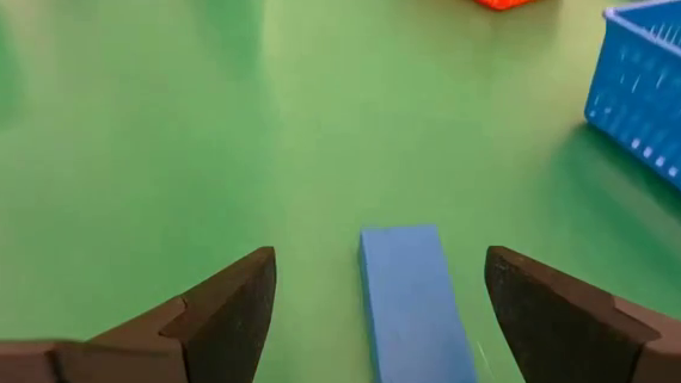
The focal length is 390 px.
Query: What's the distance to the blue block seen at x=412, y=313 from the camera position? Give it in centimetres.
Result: Roughly 12.8 centimetres from the viewpoint.
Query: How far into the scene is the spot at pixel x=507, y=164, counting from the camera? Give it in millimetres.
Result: The spot at pixel x=507, y=164 sits about 197 millimetres away.
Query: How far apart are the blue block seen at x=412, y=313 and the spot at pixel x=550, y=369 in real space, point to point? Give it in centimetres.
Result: It's about 5.4 centimetres.
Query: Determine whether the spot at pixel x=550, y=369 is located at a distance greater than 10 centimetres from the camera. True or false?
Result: false
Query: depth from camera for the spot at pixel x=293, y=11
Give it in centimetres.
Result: Depth: 30.8 centimetres.
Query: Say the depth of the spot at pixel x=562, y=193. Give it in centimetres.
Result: Roughly 18.5 centimetres.
